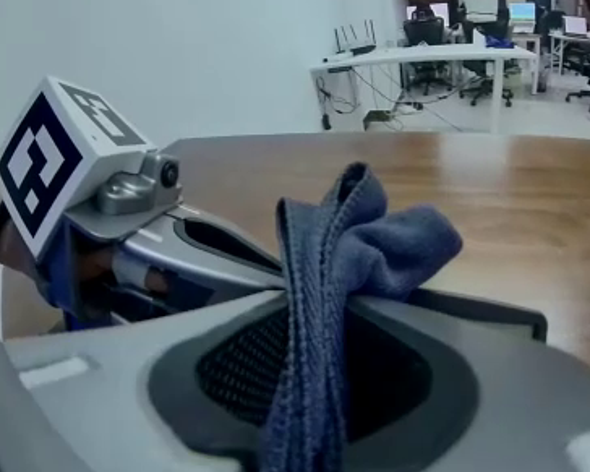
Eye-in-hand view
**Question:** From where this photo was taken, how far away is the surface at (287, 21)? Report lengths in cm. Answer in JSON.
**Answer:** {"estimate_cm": 102}

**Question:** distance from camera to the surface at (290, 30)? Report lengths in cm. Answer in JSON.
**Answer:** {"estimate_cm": 106}

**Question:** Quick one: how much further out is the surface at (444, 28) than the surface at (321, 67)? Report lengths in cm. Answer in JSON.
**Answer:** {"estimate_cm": 67}

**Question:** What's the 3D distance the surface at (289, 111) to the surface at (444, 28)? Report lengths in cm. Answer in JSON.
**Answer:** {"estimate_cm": 265}

